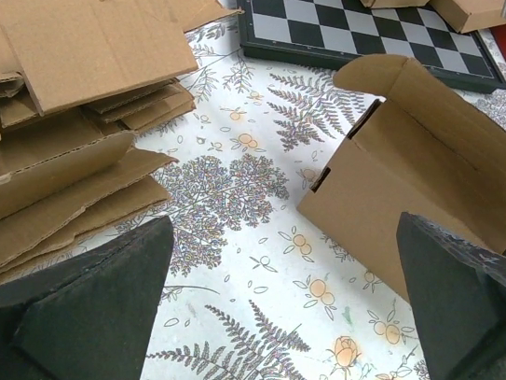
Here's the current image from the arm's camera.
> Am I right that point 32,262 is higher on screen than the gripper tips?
No
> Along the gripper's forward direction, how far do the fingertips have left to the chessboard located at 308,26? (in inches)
11.6 in
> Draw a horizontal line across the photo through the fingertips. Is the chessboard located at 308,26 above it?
Yes
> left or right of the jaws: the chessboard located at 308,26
Right
